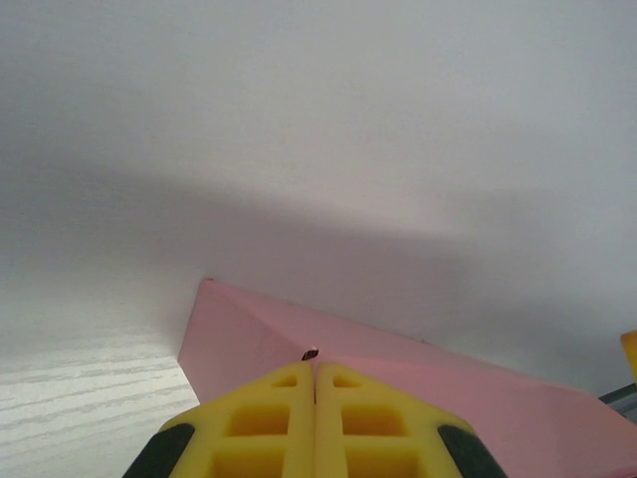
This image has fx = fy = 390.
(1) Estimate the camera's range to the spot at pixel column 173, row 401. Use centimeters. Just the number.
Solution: 16.8
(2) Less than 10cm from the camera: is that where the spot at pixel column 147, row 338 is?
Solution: nope
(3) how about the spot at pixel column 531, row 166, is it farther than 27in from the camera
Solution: nope
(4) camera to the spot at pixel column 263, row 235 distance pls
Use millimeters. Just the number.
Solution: 184
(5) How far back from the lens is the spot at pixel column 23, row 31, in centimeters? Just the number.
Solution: 13.3
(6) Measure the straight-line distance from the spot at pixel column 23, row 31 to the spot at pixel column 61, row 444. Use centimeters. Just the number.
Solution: 15.0
